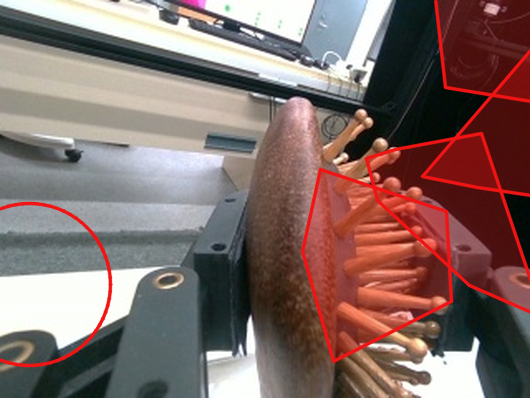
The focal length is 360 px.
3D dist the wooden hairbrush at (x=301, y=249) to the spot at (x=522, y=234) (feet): 4.3
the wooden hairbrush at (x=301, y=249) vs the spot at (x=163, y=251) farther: spot at (x=163, y=251)
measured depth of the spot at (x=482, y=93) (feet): 3.9
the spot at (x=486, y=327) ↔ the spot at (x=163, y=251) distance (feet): 4.5
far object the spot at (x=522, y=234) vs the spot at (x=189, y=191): spot at (x=189, y=191)
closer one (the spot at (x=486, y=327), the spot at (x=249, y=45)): spot at (x=486, y=327)
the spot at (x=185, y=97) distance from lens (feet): 4.2
